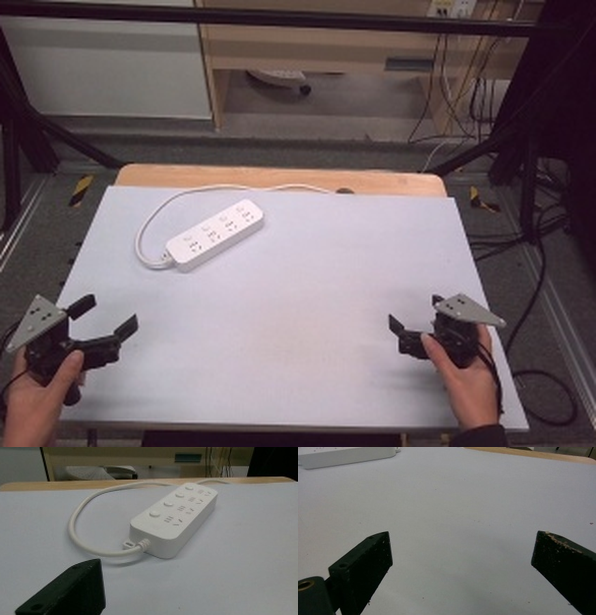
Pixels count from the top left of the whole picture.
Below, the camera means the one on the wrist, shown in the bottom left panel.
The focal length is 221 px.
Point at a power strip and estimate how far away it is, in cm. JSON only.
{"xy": [176, 518], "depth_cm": 30.5}
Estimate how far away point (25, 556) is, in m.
0.251
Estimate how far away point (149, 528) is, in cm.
27.5
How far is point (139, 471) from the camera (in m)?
2.246
